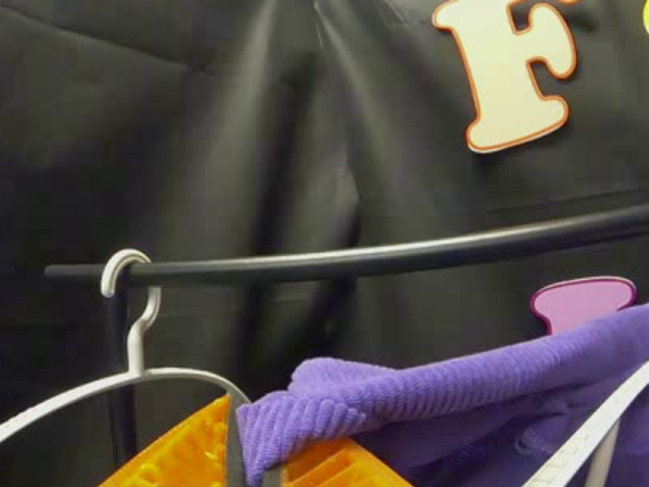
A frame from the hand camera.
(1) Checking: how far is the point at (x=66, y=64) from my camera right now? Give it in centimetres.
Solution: 49.9 centimetres
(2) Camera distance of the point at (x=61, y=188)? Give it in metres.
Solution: 0.482 metres
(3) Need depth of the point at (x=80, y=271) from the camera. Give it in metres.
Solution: 0.295 metres
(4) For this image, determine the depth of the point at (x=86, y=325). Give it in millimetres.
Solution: 486 millimetres
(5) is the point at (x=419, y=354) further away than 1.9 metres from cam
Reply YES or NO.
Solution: NO
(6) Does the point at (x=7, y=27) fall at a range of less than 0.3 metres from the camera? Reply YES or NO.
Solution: NO
